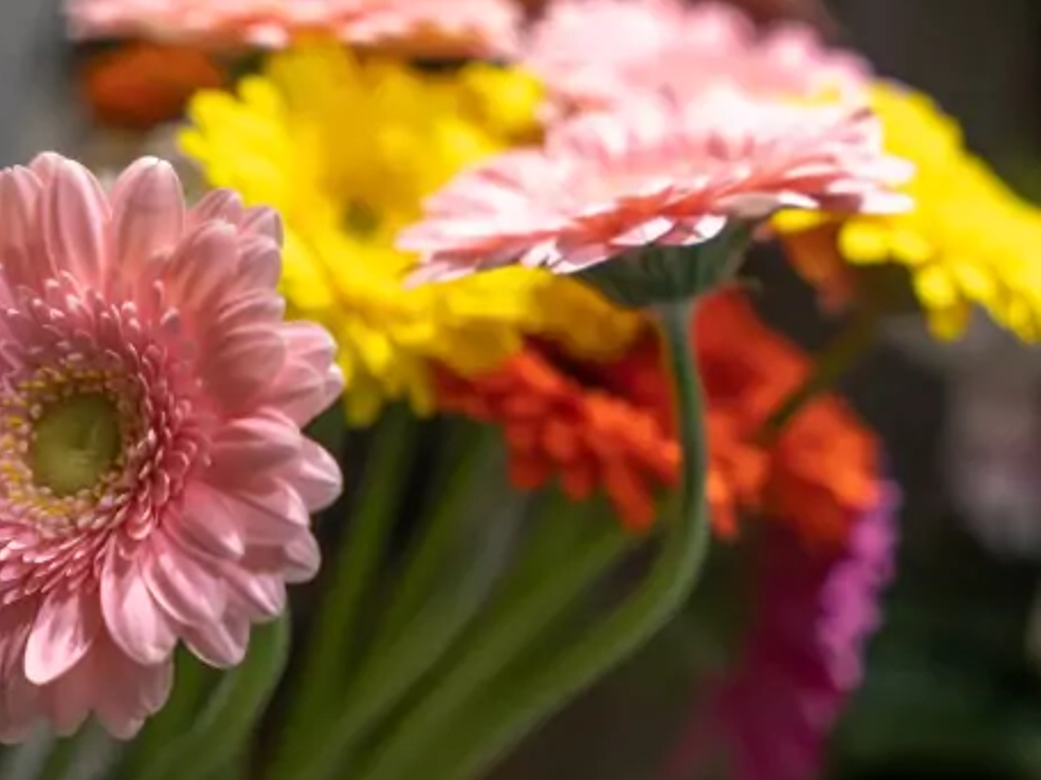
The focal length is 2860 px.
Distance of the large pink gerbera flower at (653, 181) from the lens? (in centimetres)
56.5 cm

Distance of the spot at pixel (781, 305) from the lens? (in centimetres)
89.3 cm

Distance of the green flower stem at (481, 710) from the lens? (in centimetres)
66.1 cm

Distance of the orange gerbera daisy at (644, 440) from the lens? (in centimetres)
60.9 cm

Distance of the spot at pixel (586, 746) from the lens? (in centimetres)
91.2 cm

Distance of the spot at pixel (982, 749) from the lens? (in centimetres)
84.7 cm

